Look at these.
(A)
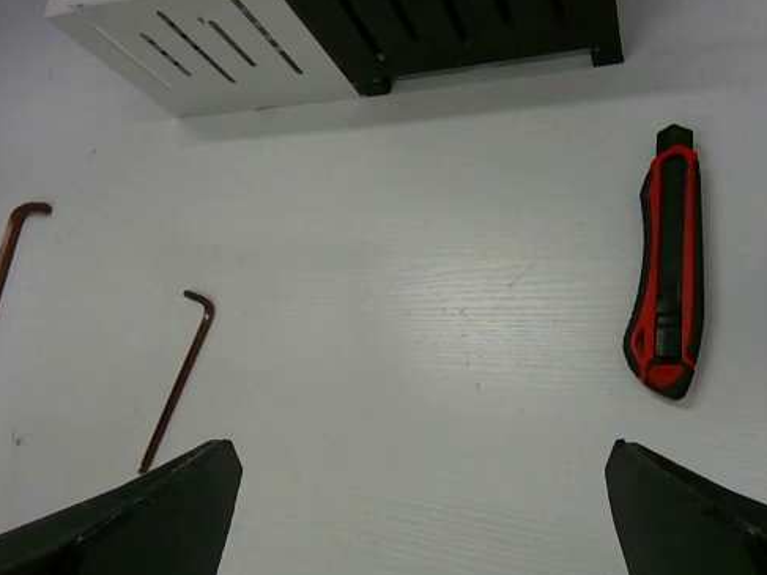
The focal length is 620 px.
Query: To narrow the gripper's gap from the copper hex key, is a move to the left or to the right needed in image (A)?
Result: Left.
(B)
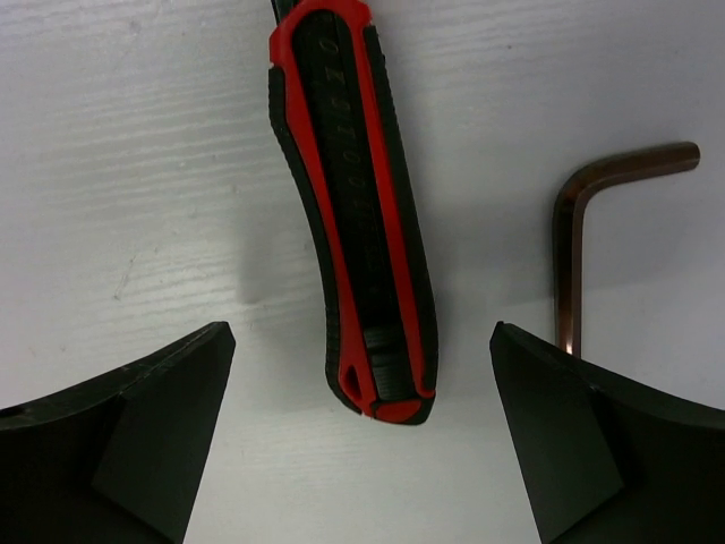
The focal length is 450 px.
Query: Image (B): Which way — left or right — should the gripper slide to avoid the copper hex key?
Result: Left.
